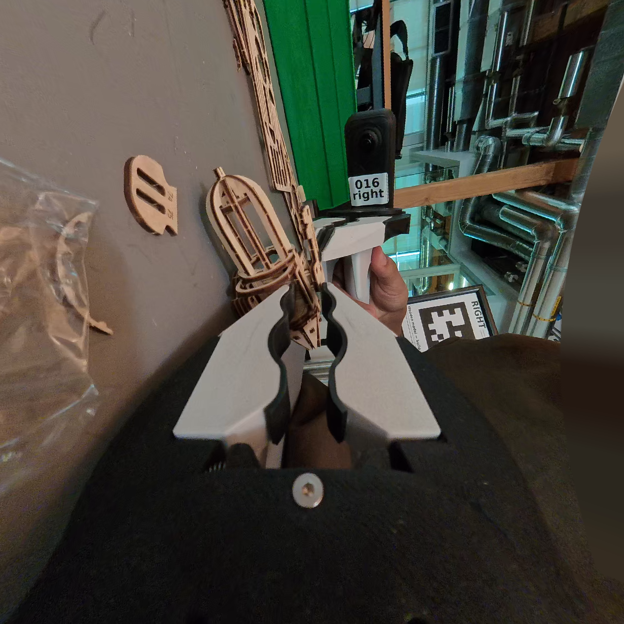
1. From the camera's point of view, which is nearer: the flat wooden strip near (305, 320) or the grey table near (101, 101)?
the grey table
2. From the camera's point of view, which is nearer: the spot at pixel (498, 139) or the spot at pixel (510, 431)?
the spot at pixel (510, 431)
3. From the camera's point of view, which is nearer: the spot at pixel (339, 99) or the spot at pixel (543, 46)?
the spot at pixel (339, 99)
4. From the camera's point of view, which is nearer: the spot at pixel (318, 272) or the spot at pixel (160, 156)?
the spot at pixel (160, 156)
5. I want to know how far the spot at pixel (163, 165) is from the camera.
105 millimeters
